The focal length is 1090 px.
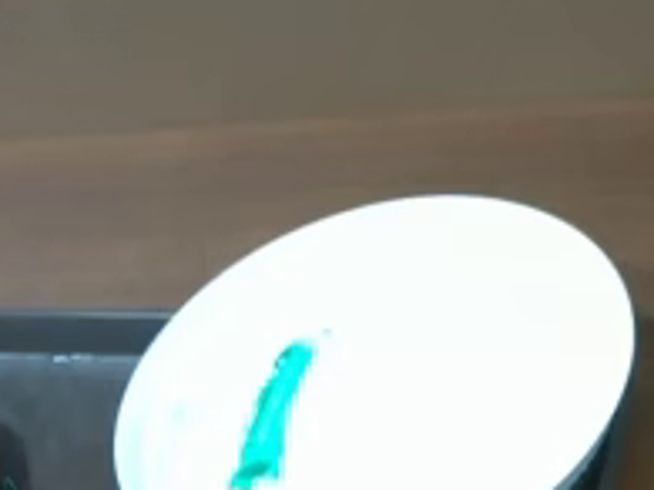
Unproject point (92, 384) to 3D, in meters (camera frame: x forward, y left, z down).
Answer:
(0.485, 0.093, 0.056)

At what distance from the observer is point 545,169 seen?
1.830 feet

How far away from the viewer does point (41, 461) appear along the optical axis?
44.8 centimetres

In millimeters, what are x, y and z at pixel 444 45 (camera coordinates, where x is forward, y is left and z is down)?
(630, -69, -116)

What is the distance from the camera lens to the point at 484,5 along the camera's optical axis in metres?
0.606

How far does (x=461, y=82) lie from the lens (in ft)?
2.094

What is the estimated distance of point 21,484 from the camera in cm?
43.9

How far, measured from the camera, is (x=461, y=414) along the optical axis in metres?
0.391

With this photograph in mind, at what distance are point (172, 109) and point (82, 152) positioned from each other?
62 millimetres

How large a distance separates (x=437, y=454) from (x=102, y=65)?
0.426 meters

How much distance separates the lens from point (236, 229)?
582 mm

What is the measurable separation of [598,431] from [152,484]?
151 millimetres

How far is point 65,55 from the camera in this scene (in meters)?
0.723

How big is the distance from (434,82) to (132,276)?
20.6 centimetres

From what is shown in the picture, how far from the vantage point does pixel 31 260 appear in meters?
0.608

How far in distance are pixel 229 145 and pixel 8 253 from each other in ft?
0.453

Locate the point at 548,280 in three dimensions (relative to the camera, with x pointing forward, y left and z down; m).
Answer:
(0.407, -0.084, 0.013)
